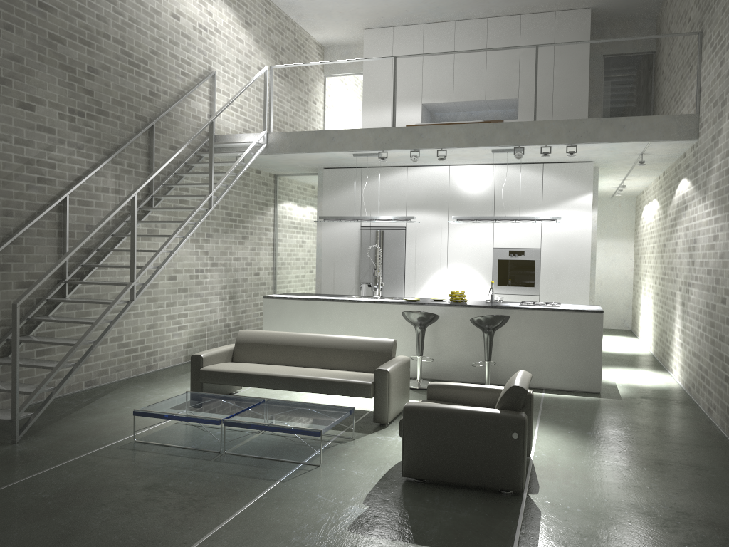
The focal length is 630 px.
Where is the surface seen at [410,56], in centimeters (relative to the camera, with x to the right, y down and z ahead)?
(61, -290, 845)

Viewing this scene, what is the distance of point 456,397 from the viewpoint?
5.05 meters

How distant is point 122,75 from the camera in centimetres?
749

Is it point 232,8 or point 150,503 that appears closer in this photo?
point 150,503

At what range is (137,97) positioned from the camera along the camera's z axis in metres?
7.74

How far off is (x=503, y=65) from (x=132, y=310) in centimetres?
786

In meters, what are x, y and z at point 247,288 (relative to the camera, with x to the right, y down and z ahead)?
(-1.96, 0.26, 10.55)

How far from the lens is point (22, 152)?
6153mm

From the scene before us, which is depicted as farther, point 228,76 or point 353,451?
point 228,76

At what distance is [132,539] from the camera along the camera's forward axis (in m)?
3.42

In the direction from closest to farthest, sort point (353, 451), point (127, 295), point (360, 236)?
point (353, 451)
point (127, 295)
point (360, 236)

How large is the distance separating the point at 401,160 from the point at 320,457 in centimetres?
564

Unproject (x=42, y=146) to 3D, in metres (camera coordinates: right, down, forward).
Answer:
(-3.26, -1.28, 6.38)

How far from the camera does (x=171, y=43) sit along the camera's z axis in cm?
837

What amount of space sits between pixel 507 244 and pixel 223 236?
436 cm

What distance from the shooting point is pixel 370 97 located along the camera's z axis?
12367 mm

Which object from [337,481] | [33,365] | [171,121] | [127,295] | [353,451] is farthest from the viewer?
[171,121]

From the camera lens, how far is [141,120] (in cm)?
783

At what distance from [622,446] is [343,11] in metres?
9.13

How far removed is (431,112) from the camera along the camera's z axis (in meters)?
12.8

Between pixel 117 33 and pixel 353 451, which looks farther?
pixel 117 33

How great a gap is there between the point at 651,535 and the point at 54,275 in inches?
232

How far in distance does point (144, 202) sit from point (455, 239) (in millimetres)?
4587
